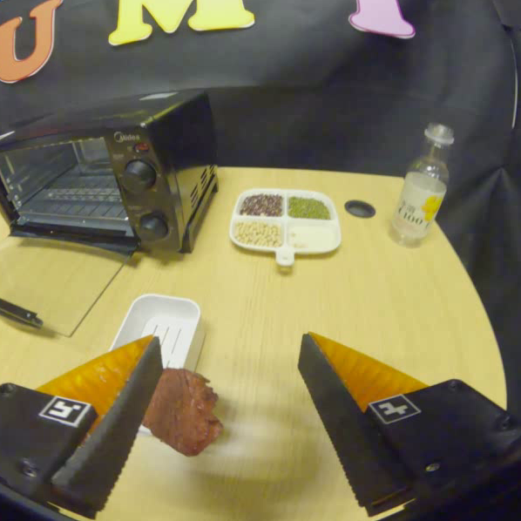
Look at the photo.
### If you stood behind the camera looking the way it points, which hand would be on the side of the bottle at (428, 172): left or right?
Right

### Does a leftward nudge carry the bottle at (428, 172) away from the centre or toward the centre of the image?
Toward the centre

